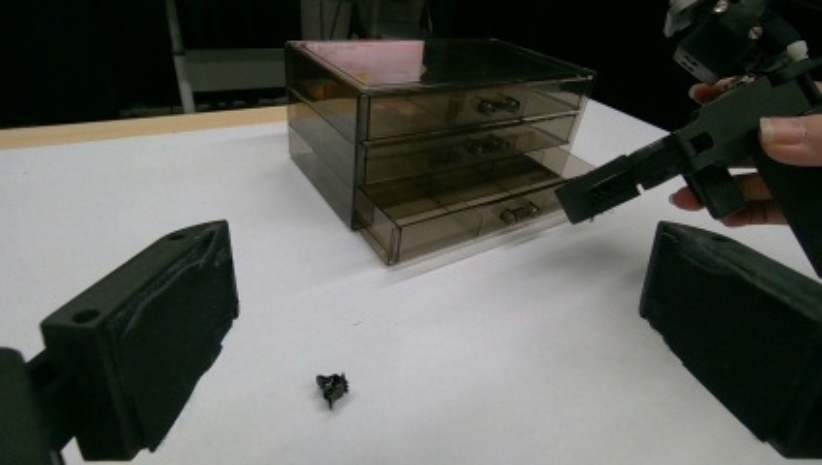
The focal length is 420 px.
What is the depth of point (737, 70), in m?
0.214
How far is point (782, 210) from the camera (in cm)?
21.7
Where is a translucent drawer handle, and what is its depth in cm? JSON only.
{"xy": [506, 103], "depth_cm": 32.6}
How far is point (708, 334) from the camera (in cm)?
7.5
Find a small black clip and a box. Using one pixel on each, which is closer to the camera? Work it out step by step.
Small black clip: at (332, 382), depth ≈ 19.9 cm
Box: at (435, 121), depth ≈ 29.7 cm
Depths: 19.9 < 29.7
Closer to the camera: small black clip
